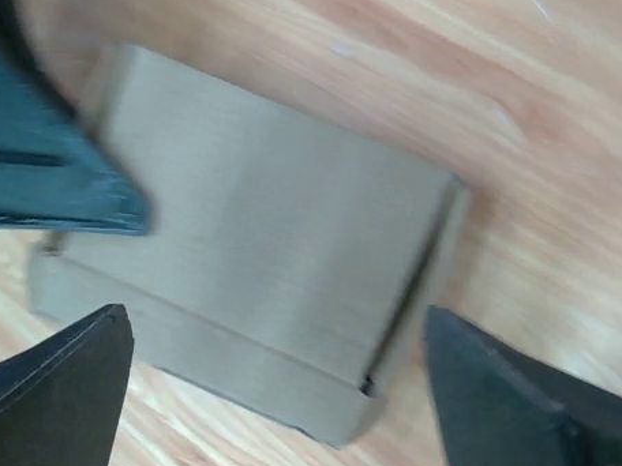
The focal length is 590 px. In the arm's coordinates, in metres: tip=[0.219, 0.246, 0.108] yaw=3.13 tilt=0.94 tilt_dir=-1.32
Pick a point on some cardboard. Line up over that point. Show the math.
Cardboard: at (278, 281)
Spot straight below the gripper: (326, 304)
Offset right in the picture ~ -0.016 m
Offset up in the picture ~ 0.009 m
Picture right, in the arm's axes = (cos(yaw), sin(yaw)) = (cos(3.13), sin(3.13)) = (-1.000, 0.012)
Picture up, in the arm's axes = (-sin(yaw), cos(yaw)) = (-0.012, -1.000)
Move = offset right * picture right + offset up * picture up = -0.016 * (-1.000, 0.012) + 0.009 * (-0.012, -1.000) = (0.016, -0.009) m
Goal = tip + move = (0.219, 0.246) + (0.016, -0.009) = (0.235, 0.237) m
Distance to move = sqrt(0.016**2 + (-0.009)**2) = 0.018 m
Lined up to begin with (within 0.02 m)? 0.018 < 0.02, so yes
